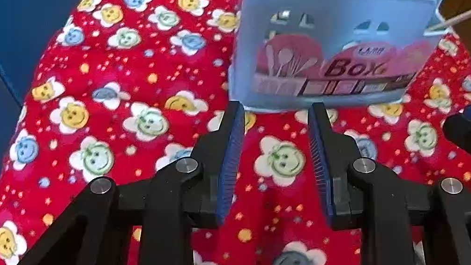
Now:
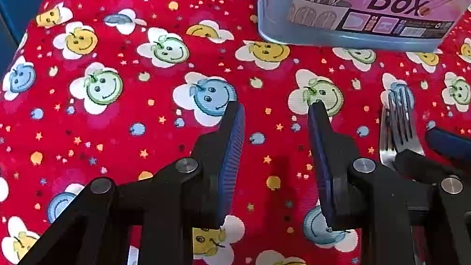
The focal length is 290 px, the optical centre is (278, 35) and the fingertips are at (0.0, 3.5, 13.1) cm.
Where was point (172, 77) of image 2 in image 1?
[154, 149]
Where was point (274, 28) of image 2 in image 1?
[242, 97]
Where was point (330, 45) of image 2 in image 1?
[293, 110]
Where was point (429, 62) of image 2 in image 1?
[392, 113]
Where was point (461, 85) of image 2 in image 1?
[426, 131]
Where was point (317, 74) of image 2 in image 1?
[280, 140]
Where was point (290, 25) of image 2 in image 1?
[256, 95]
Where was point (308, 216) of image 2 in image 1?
[276, 261]
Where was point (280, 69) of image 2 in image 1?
[247, 138]
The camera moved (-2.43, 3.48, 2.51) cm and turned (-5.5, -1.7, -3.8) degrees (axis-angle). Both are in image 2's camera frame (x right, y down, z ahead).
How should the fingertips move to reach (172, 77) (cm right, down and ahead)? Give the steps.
Same point in image 1: (154, 149)
Lens distortion: too large to triangulate
Estimated depth: about 18.2 cm
Right of the camera: about -7.1 cm
Down from the camera: about 2.8 cm
Offset = (right, down, depth) - fingertips = (-7.1, 2.8, 18.2) - (0.0, 3.5, 13.1) = (-7.1, -0.7, 5.1) cm
Would the fingertips close on that exact spot? no
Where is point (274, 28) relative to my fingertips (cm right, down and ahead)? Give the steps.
Same point in image 1: (242, 97)
Lens distortion: small
Corrected for the turn = (242, 97) rotated by (5.5, 1.7, 3.8) degrees = (248, 66)
Parallax in y = 66 - 28 = 38 px
Pixels from centre = 66 - 35 = 31 px
Depth = (focal length * move down - pixels from centre * move ahead) / parallax = (290 * 3.48 - 31 * 2.51) / 38 = (1009.2 - 77.81) / 38 = 931.39 / 38 = 24.5 cm
Right of the camera = (x - centre x) * depth / focal length = (274 - 278) * 24.5 / 290 = -0.3 cm
Down from the camera = (y - centre y) * depth / focal length = (28 - 35) * 24.5 / 290 = -0.6 cm
Offset = (right, down, depth) - fingertips = (-0.3, -0.6, 24.5) - (0.0, 3.5, 13.1) = (-0.3, -4.1, 11.4) cm
Would the fingertips close on that exact spot? no
